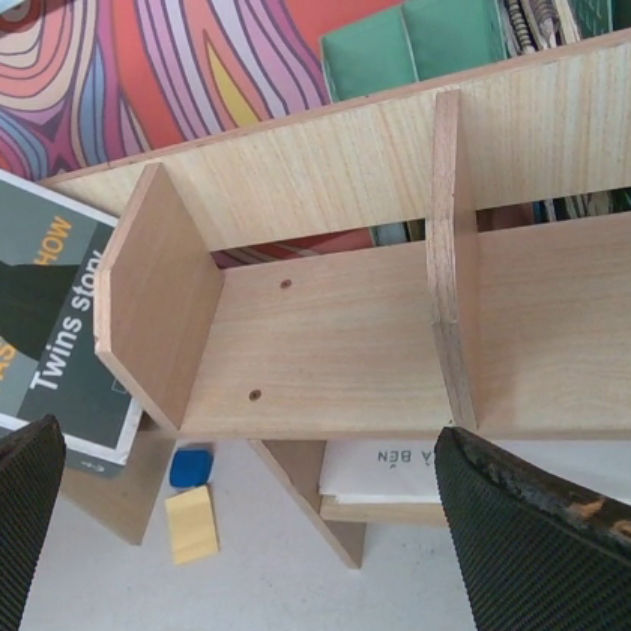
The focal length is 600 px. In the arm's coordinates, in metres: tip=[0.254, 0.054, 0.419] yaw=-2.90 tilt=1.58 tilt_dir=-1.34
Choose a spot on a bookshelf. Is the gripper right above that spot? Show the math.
Bookshelf: at (302, 338)
Spot straight below the gripper: (398, 630)
Error right in the image ≈ -0.034 m
Error up in the image ≈ 0.187 m
Image right, in the arm's axes = (cos(yaw), sin(yaw)) = (cos(-2.90), sin(-2.90)) = (-0.971, -0.239)
Image up, in the arm's axes = (-sin(yaw), cos(yaw)) = (0.239, -0.971)
Move = error right · image right + error up · image up = -0.034 · (-0.971, -0.239) + 0.187 · (0.239, -0.971) = (0.078, -0.173) m
New position = tip + move = (0.254, 0.054) + (0.078, -0.173) = (0.332, -0.119) m
Distance to move = √(0.078² + (-0.173)²) = 0.190 m
Lined up (within 0.02 m)? 0.190 ≥ 0.02, so no
